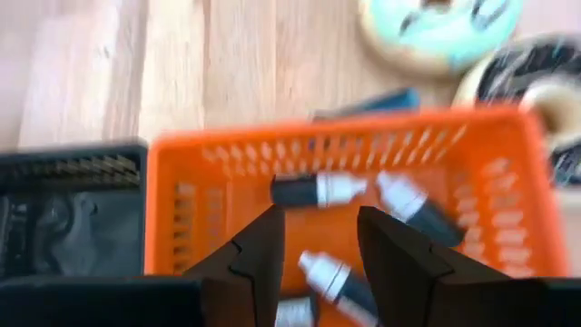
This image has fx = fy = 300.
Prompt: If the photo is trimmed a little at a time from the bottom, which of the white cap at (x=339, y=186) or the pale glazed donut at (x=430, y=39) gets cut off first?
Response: the white cap

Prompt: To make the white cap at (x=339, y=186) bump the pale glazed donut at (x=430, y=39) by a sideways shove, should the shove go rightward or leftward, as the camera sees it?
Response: rightward

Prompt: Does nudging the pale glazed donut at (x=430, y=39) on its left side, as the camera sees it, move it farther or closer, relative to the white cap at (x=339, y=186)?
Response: farther

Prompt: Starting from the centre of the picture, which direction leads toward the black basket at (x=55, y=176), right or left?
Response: left

